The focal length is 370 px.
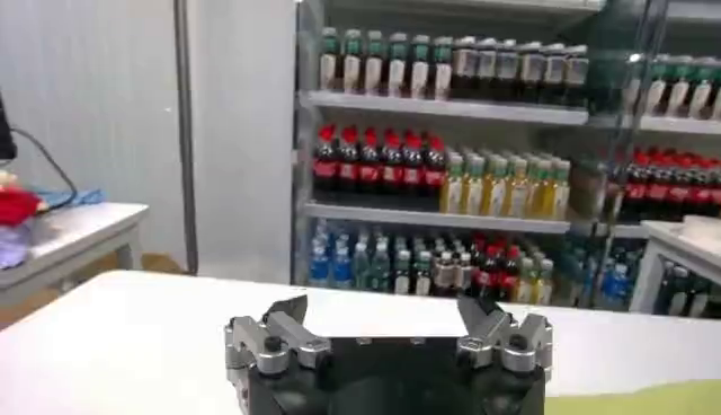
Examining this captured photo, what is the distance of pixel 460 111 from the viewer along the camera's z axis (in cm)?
117.6

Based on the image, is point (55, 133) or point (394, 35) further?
point (55, 133)

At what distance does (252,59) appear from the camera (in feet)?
5.482

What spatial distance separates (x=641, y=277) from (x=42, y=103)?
254.4cm

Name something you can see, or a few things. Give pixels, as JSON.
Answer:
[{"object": "lime shirt", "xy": [666, 397]}]

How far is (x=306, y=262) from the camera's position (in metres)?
1.305

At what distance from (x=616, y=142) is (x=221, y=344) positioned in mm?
1176

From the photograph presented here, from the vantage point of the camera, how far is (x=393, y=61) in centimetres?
116.6

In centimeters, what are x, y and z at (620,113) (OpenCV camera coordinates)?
(74.3, -28.4, 106.0)

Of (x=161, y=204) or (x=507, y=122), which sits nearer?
(x=507, y=122)

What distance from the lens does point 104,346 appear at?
392 mm

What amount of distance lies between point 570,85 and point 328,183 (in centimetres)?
85.2

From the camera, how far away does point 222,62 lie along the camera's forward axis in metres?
1.683

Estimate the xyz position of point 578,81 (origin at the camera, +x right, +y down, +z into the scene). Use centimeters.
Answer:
(70.0, -42.1, 119.1)

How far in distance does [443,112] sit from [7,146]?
1144mm

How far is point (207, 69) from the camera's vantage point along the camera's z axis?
66.75 inches

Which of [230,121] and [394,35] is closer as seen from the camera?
[394,35]

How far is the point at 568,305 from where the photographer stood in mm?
1252
